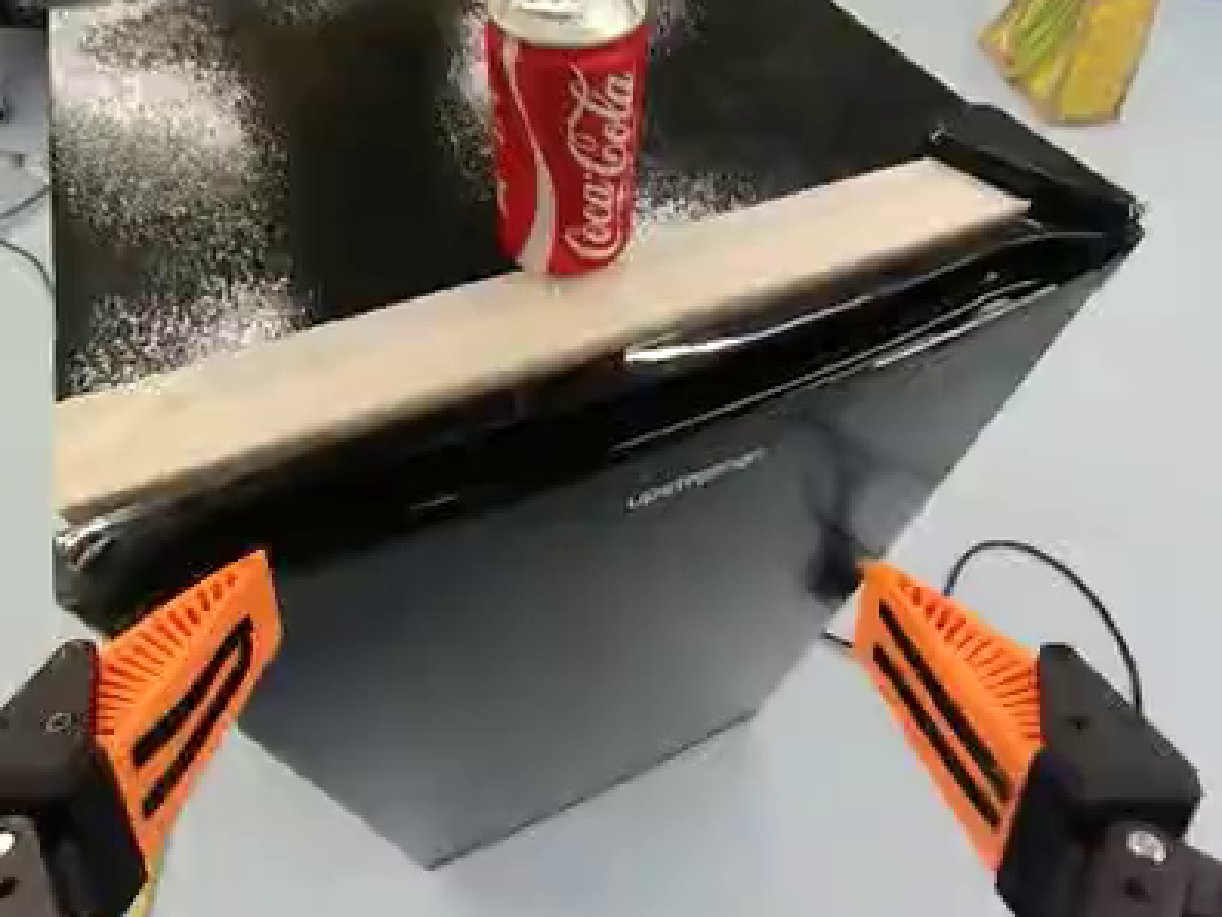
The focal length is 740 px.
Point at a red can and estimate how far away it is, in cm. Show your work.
Position in the image: (572, 140)
Endpoints: (489, 118), (643, 118)
Size in pixels = 643 - 489 = 154 px
True size ≈ 5.6 cm
Distance from the camera = focal length · true size / size in pixels = 740 · 5.6 / 154 = 26.9 cm
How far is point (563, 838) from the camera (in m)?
0.90
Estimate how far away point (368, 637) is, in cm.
33.1
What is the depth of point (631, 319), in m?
0.30
